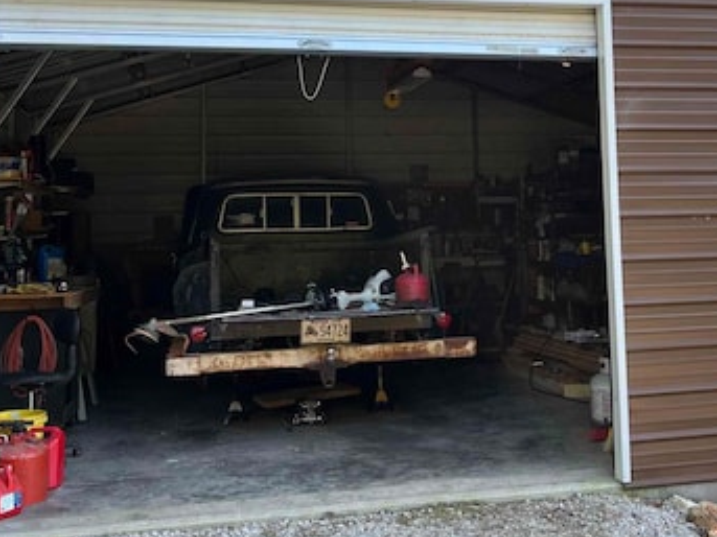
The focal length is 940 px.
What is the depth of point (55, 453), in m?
5.008
